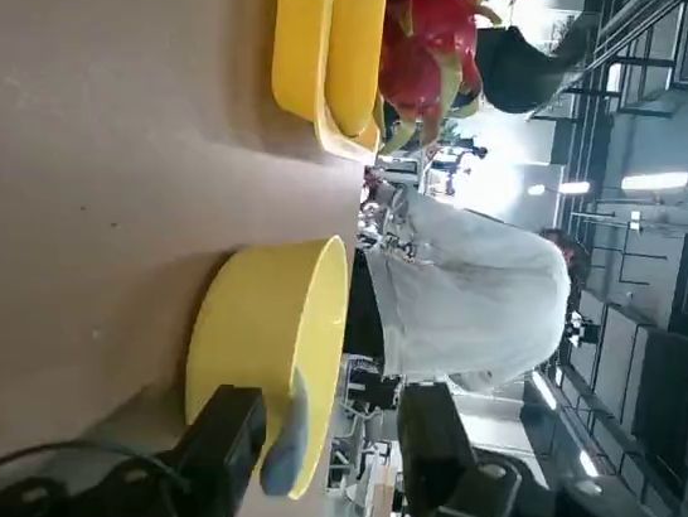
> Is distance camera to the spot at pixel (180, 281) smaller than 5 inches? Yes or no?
No
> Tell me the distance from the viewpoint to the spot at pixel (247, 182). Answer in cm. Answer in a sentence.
In camera coordinates, the spot at pixel (247, 182) has a depth of 23.9 centimeters.
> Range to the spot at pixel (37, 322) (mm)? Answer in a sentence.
The spot at pixel (37, 322) lies at roughly 118 millimeters from the camera.
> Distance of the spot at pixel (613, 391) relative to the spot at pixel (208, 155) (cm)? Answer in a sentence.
The real-world distance between the spot at pixel (208, 155) and the spot at pixel (613, 391) is approximately 638.0 centimeters.
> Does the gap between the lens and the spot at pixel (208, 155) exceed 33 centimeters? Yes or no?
No
